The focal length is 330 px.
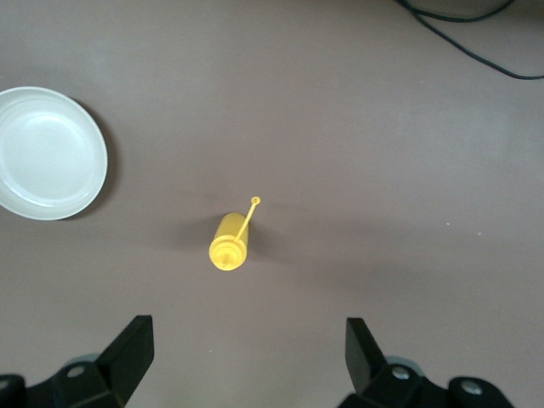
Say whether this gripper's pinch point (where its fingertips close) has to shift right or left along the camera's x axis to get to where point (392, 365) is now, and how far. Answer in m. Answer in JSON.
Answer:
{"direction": "right", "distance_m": 0.051}

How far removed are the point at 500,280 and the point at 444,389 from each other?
0.636 m

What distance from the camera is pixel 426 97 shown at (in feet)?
1.758

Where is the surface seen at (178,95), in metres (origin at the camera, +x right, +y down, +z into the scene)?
(-0.149, -0.171, 0.511)

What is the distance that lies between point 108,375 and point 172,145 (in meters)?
0.454

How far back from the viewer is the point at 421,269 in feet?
1.958

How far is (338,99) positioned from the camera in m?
0.527

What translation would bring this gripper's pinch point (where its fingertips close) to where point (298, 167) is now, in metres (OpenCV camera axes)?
(0.051, -0.122, 0.381)

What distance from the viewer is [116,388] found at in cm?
11.6

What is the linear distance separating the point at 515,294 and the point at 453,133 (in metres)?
0.340

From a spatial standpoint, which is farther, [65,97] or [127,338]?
[65,97]

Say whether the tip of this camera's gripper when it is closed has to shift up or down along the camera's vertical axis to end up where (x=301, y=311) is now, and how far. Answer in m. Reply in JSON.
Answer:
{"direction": "down", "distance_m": 0.133}

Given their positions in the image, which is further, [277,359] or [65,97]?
[277,359]

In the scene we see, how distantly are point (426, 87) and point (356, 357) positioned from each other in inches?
20.58

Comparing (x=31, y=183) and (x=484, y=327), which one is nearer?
(x=31, y=183)

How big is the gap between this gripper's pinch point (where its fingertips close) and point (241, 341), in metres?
0.483

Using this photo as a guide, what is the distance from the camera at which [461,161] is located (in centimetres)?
56.2

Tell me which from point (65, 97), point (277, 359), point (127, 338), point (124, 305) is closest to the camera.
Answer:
point (127, 338)

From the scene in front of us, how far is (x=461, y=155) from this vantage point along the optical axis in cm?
56.0

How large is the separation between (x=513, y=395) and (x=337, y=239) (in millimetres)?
512

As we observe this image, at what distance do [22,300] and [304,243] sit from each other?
1.631 feet

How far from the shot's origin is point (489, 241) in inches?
23.46

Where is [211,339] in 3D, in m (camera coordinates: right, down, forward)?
(-0.115, 0.246, 0.600)

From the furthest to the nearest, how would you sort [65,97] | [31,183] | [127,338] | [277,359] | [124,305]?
[277,359] → [124,305] → [31,183] → [65,97] → [127,338]

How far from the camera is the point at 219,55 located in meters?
0.503

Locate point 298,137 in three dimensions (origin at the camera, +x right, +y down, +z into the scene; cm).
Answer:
(4.0, -11.1, 53.5)

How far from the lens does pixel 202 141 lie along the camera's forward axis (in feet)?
1.730
